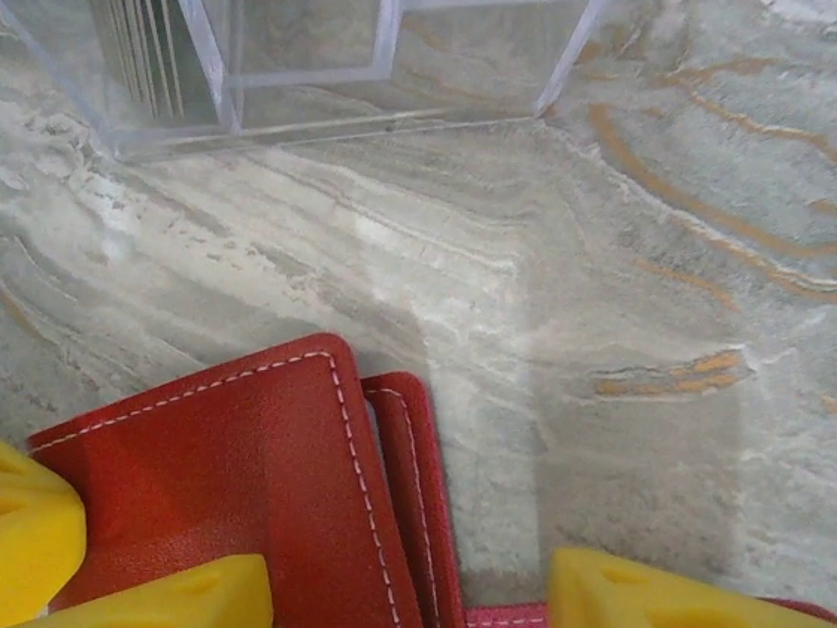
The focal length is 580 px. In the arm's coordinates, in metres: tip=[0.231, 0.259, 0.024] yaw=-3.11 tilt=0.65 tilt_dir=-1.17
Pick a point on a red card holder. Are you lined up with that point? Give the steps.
Red card holder: at (249, 493)
Where the gripper would land, going straight down: (409, 578)
Error right in the picture: about -0.028 m
Error up in the picture: about 0.013 m
Picture right, in the arm's axes = (cos(yaw), sin(yaw)) = (cos(-3.11), sin(-3.11)) = (-1.000, -0.032)
Picture up, in the arm's axes = (-sin(yaw), cos(yaw)) = (0.032, -1.000)
Move = error right * picture right + error up * picture up = -0.028 * (-1.000, -0.032) + 0.013 * (0.032, -1.000) = (0.028, -0.012) m
New position = tip + move = (0.231, 0.259) + (0.028, -0.012) = (0.259, 0.247) m
Distance to move = sqrt(0.028^2 + (-0.012)^2) = 0.030 m
Lined up (within 0.02 m)? 0.030 >= 0.02, so no
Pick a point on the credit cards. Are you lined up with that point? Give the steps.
Credit cards: at (145, 60)
Where the gripper would land, going straight down: (409, 578)
Error right in the picture: about -0.040 m
Error up in the picture: about 0.087 m
Picture right, in the arm's axes = (cos(yaw), sin(yaw)) = (cos(-3.11), sin(-3.11)) = (-1.000, -0.032)
Picture up, in the arm's axes = (-sin(yaw), cos(yaw)) = (0.032, -1.000)
Move = error right * picture right + error up * picture up = -0.040 * (-1.000, -0.032) + 0.087 * (0.032, -1.000) = (0.043, -0.086) m
New position = tip + move = (0.231, 0.259) + (0.043, -0.086) = (0.274, 0.173) m
Distance to move = sqrt(0.043^2 + (-0.086)^2) = 0.096 m
Lined up (within 0.02 m)? 0.096 >= 0.02, so no
